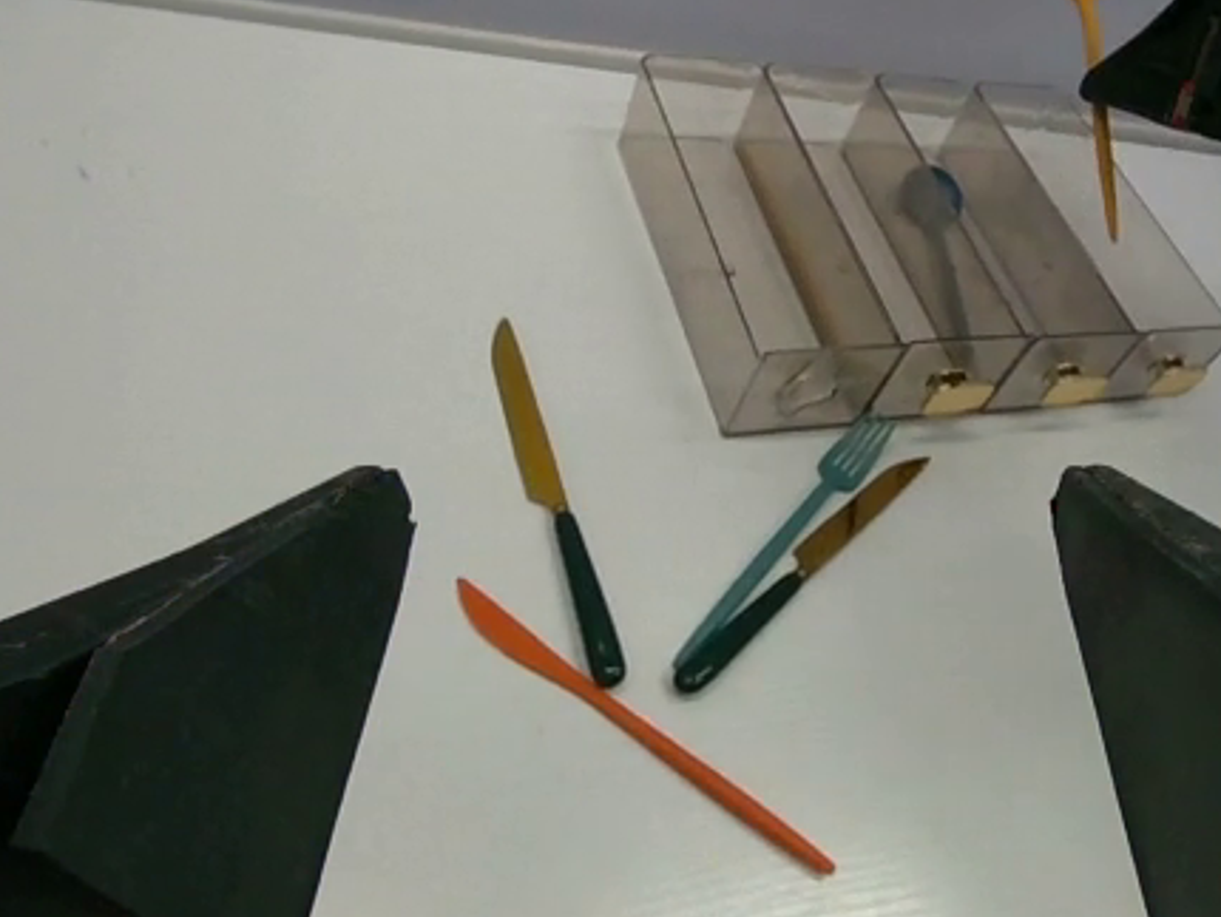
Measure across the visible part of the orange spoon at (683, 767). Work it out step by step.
Actual span ≈ 17.8 cm
Edge pixels: (457, 596), (821, 872)
Apparent span = √((821 - 457)² + (872 - 596)²) = 457 px
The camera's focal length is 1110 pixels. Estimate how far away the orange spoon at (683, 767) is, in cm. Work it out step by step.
Depth = focal length · actual span / apparent span = 1110 · 17.8 / 457 = 43.2 cm
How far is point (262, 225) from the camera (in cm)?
53.2
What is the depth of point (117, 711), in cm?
8.8
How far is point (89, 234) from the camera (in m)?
0.495
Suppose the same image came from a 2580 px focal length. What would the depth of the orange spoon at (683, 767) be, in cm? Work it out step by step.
Depth = focal length · actual span / apparent span = 2580 · 17.8 / 457 = 100.5 cm
